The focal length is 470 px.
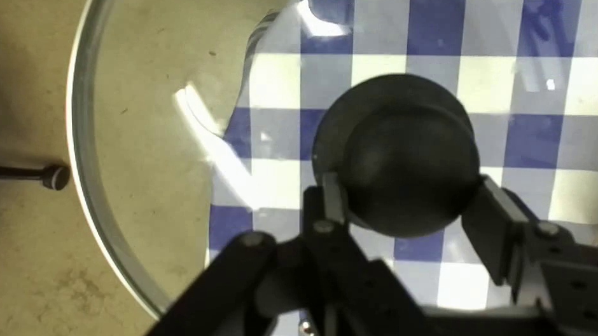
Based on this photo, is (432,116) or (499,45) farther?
(499,45)

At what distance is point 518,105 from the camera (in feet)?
1.150

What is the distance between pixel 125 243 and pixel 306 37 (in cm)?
21.6

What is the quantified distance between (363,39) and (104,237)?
23.7 cm

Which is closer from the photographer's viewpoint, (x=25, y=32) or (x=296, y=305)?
(x=296, y=305)

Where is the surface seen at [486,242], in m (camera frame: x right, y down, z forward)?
(0.060, 0.024, 0.147)

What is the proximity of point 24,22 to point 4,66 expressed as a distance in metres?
0.143

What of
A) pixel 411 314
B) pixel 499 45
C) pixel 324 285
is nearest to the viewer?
pixel 411 314

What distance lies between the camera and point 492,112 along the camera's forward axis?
0.355 metres

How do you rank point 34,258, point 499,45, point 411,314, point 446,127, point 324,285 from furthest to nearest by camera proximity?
point 34,258 > point 499,45 > point 446,127 > point 324,285 > point 411,314

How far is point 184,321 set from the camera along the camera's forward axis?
0.094m

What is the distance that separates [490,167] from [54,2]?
1.299 meters

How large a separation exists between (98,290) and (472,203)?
1.482 m

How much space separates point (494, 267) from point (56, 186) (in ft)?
4.616

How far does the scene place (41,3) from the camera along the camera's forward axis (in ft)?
4.198

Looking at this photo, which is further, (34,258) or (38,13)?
(34,258)

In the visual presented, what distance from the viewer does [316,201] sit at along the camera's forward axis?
0.147 metres

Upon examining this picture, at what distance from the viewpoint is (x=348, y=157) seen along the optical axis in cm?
15.4

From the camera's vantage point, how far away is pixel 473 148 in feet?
0.499

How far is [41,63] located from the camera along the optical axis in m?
1.327

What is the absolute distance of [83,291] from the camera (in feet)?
4.759

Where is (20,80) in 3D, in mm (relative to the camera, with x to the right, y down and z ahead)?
(-789, -251, 1350)

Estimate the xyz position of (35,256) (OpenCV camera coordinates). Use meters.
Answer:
(-0.798, 0.270, 1.462)
